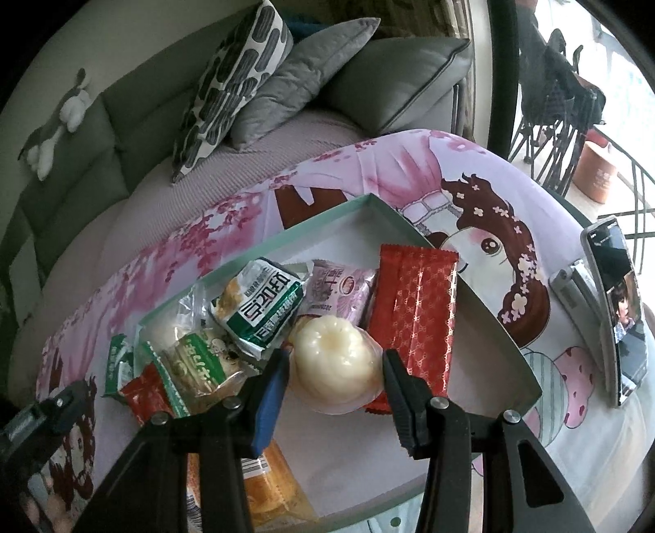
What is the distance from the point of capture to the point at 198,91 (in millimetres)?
320

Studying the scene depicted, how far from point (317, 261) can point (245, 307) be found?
0.233 ft

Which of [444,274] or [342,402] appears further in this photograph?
[444,274]

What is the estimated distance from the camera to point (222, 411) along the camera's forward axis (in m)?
0.071

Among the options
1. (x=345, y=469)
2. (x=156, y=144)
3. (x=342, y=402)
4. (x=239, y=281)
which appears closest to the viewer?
(x=342, y=402)

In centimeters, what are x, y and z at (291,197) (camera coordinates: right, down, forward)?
(-5.2, -11.7, 30.2)

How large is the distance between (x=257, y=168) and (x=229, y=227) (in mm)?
147

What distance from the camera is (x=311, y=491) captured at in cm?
13.2

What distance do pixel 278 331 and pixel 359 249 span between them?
0.360 feet

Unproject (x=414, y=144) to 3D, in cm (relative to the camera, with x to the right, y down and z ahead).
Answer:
(12.4, -22.0, 32.3)

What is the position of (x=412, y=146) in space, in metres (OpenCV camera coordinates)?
(0.119, -0.211, 0.318)

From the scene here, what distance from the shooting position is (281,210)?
29.1 cm

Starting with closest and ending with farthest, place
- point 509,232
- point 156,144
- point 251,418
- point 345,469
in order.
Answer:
point 251,418
point 345,469
point 509,232
point 156,144

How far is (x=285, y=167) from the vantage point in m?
0.366

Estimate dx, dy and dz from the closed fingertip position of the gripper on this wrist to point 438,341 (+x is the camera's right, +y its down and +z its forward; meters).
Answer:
(0.061, -0.006, 0.007)

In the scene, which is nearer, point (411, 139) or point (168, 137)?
point (411, 139)

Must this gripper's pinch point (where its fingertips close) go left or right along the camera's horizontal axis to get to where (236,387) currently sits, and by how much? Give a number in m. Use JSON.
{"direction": "left", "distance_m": 0.062}

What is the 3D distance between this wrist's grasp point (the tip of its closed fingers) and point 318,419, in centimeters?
6.4

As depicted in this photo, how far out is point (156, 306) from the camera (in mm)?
257

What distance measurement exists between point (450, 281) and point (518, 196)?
0.193 m

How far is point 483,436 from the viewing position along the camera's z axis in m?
0.061

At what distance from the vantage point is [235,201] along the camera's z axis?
0.331 meters

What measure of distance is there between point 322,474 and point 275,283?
0.140m

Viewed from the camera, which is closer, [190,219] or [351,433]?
[351,433]

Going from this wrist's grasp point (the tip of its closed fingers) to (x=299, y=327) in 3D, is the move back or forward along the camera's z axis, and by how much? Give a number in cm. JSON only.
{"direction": "forward", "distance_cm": 3.1}

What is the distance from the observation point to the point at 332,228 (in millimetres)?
243

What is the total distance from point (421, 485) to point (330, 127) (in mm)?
523
